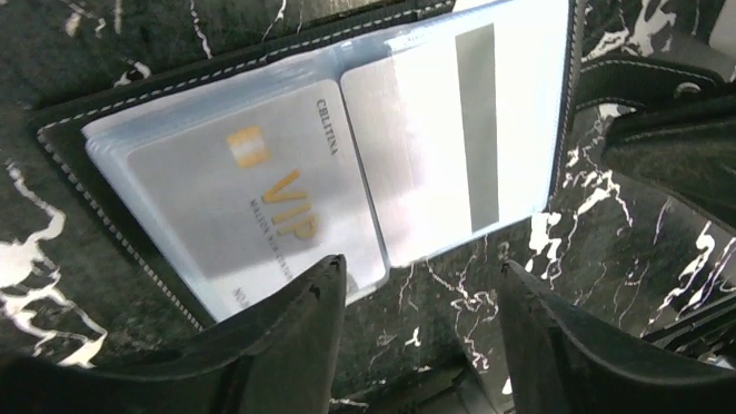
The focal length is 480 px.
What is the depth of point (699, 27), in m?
0.191
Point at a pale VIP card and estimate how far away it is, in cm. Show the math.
Pixel: (247, 183)
Opposite edges: (153, 238), (361, 182)
Size in the image = sqrt((361 - 153)**2 + (238 - 182)**2) = 215 px
True size ~ 6.0 cm
Depth = focal length * true size / size in the image = 480 * 6.0 / 215 = 13.4 cm
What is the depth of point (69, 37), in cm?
10.6
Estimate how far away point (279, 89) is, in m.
0.122
